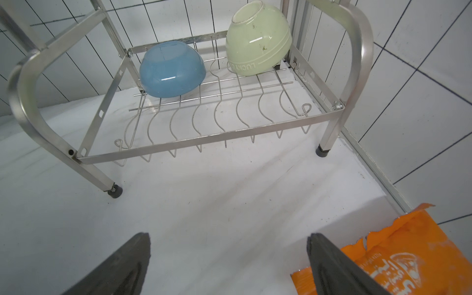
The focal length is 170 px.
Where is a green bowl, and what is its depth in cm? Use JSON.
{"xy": [258, 37], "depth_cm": 24.7}
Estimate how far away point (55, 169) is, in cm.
28.0
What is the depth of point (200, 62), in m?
0.287
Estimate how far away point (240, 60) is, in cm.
27.0
